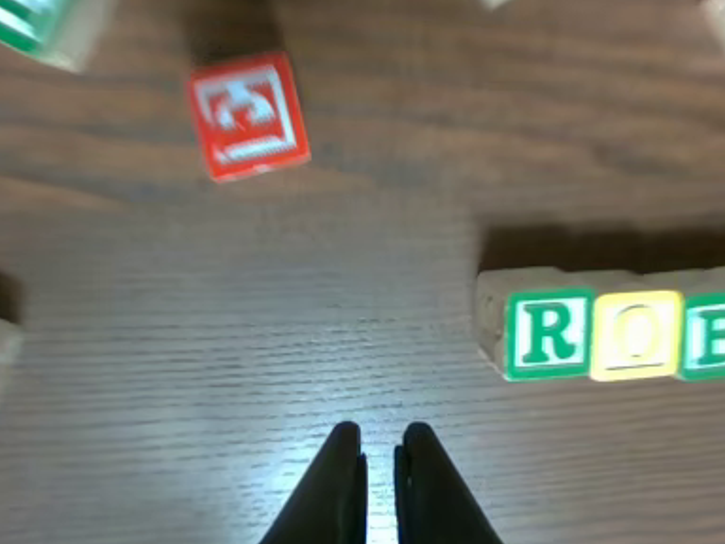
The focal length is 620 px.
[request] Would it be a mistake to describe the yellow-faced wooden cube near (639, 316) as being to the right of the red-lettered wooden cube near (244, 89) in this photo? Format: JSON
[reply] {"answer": "no"}
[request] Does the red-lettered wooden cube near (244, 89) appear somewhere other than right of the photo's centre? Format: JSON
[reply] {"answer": "yes"}
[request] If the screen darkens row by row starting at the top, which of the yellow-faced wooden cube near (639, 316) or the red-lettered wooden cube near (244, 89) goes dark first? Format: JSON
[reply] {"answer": "the red-lettered wooden cube"}
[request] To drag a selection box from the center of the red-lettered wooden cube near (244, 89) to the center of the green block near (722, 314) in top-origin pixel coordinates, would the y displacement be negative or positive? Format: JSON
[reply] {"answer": "positive"}
